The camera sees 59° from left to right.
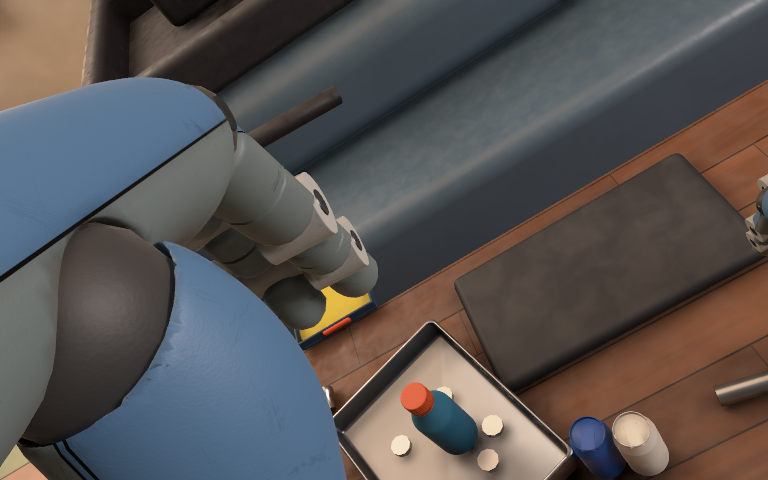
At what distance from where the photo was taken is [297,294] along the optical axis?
31.7cm

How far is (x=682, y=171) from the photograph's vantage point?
90.1 centimetres

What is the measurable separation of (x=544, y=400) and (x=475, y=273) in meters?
0.21

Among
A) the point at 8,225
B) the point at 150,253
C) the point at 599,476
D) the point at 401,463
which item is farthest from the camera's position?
the point at 401,463

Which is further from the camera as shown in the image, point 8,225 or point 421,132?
point 421,132

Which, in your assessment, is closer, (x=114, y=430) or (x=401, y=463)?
(x=114, y=430)

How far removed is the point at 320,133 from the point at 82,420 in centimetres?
182.9

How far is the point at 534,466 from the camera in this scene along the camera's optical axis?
77.8cm

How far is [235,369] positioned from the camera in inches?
4.62

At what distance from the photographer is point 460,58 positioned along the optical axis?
1867mm

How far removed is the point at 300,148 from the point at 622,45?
0.88 meters

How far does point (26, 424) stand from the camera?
98 mm

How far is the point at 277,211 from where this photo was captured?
9.10 inches

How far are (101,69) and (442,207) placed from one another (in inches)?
42.22

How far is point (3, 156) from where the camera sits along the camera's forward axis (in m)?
0.11

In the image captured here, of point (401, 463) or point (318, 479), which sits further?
point (401, 463)

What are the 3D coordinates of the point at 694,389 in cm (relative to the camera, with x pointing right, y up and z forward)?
(34.6, -16.6, 76.1)

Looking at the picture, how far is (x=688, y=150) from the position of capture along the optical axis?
944 mm

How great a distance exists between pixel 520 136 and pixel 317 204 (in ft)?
4.86

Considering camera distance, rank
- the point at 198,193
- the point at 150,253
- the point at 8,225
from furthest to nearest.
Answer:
1. the point at 198,193
2. the point at 150,253
3. the point at 8,225

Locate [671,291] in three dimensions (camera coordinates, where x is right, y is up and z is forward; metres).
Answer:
(0.342, -0.061, 0.814)

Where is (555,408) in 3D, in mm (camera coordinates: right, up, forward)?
(207, -204, 826)
